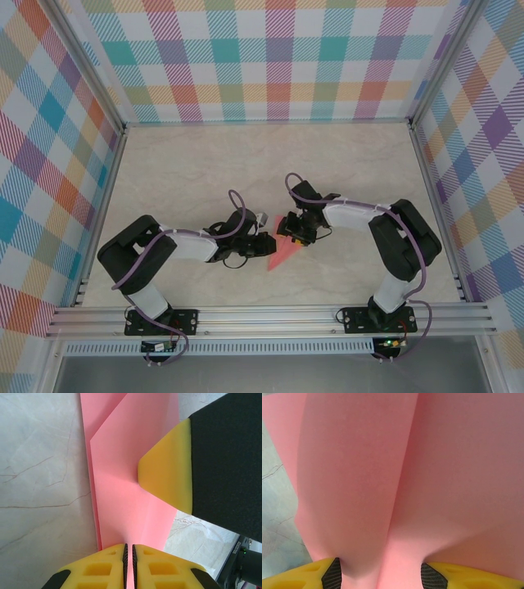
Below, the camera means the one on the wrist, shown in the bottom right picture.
(1) Roughly how far is the paper seen at (x=424, y=446) from the point at (x=302, y=498) in the actual scene?
Options: 9.7 cm | 6.7 cm
Solution: 6.7 cm
(2) Roughly how far is the point at (x=502, y=496) from the point at (x=275, y=569) in the actual scene?
Options: 36.7 cm | 149.9 cm | 18.2 cm | 74.2 cm
Solution: 18.2 cm
(3) Roughly how far is the point at (x=463, y=511) from the point at (x=320, y=442) in the actual scene?
Options: 2.9 cm | 0.7 cm | 5.8 cm | 1.4 cm
Solution: 5.8 cm
(4) Roughly how far is the point at (x=463, y=505) from the point at (x=419, y=585) in the actual scene?
Options: 2.5 cm | 4.9 cm | 9.5 cm | 18.5 cm
Solution: 4.9 cm
